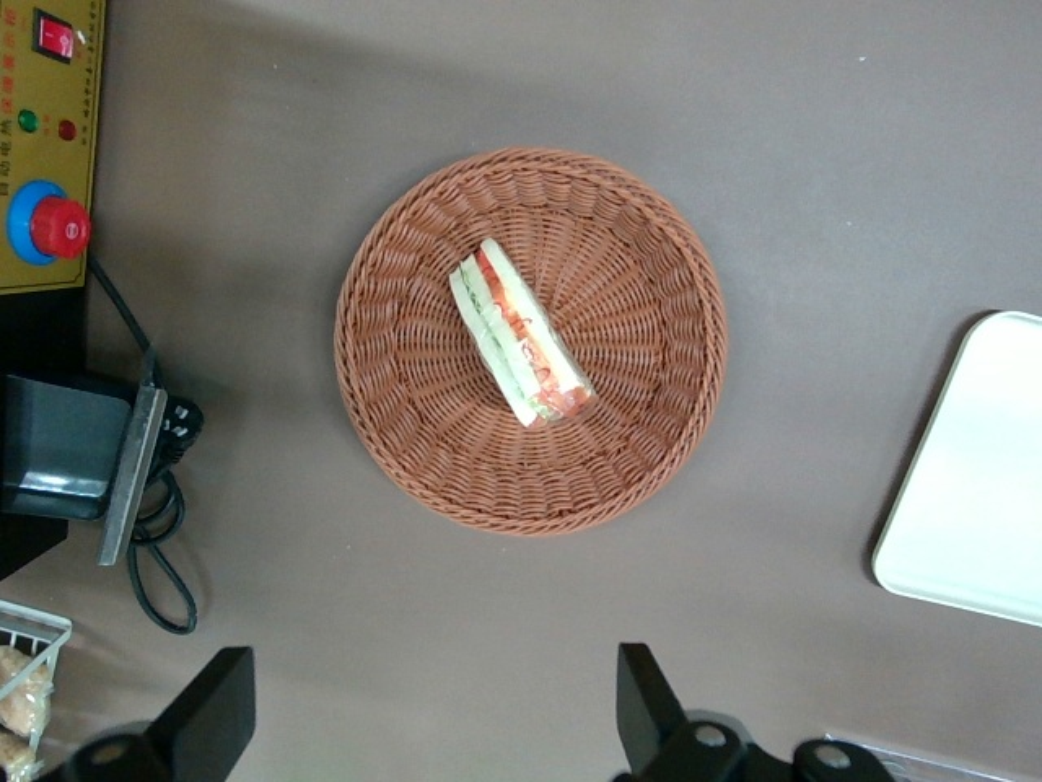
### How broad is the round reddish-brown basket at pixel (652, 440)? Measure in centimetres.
29.4 centimetres.

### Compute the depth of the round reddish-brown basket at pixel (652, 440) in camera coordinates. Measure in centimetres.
51.5 centimetres.

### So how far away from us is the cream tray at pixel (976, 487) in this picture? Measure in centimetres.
55.3 centimetres.

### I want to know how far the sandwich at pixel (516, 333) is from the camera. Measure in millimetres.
428 millimetres.

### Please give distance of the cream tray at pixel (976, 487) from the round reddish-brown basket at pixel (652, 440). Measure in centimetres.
30.0 centimetres.

